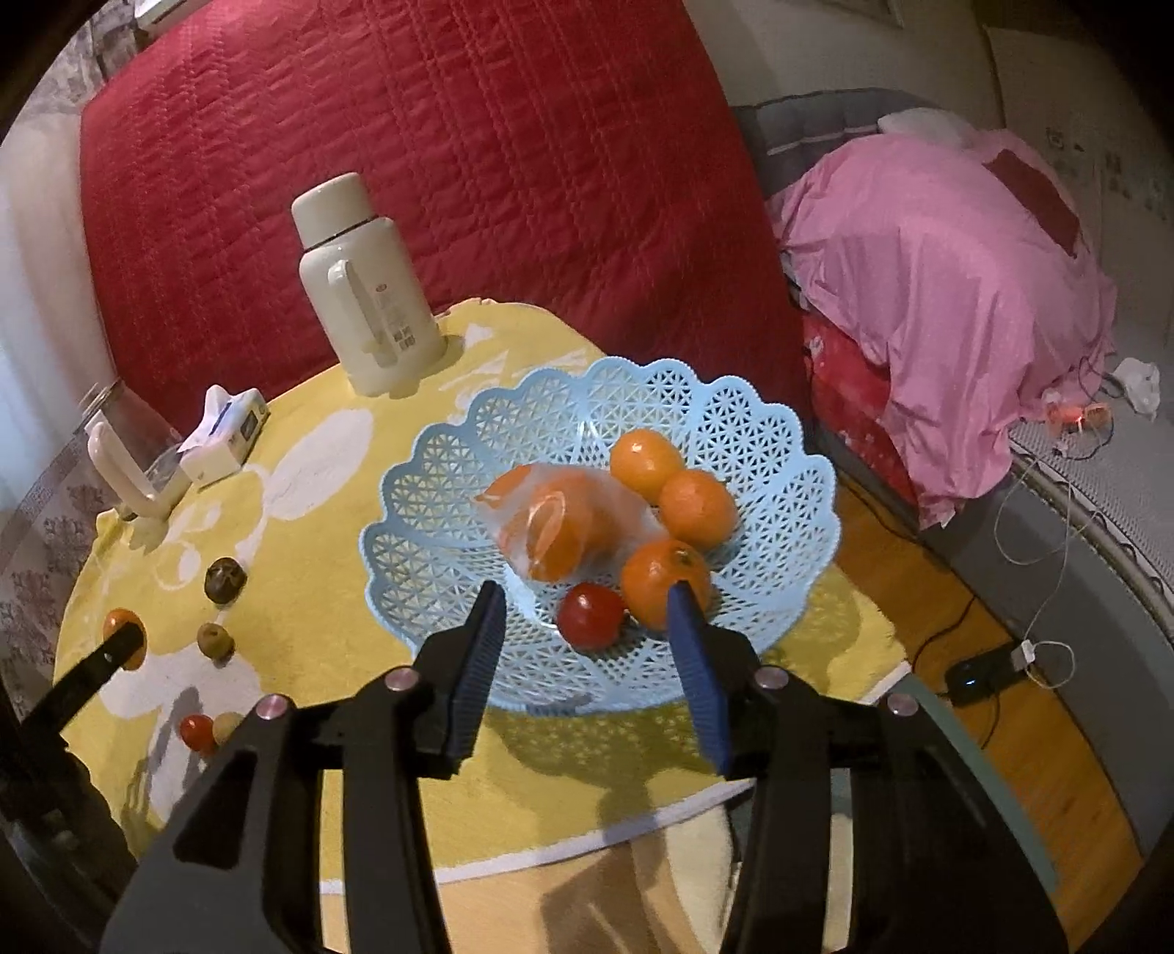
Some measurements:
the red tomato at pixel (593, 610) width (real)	26 millimetres.
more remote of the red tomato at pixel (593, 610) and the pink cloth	The pink cloth.
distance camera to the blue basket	217 millimetres.
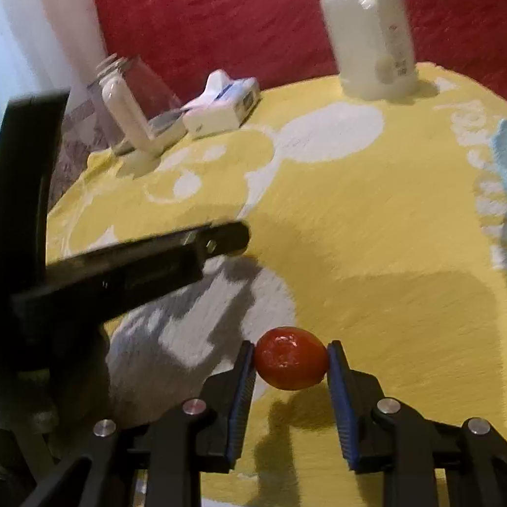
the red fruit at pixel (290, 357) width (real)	28 millimetres.
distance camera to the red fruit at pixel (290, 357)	109 millimetres.
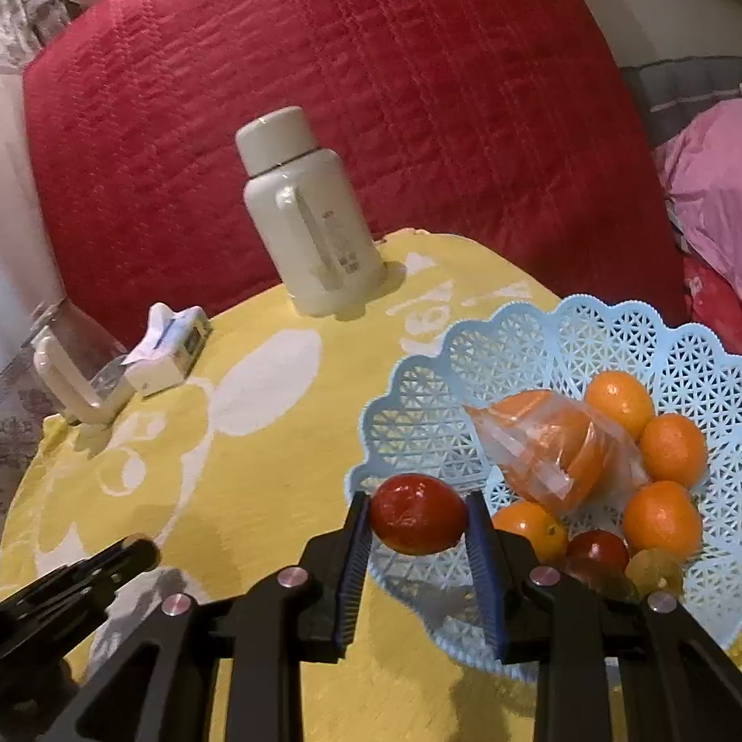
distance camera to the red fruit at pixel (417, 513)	109 millimetres.
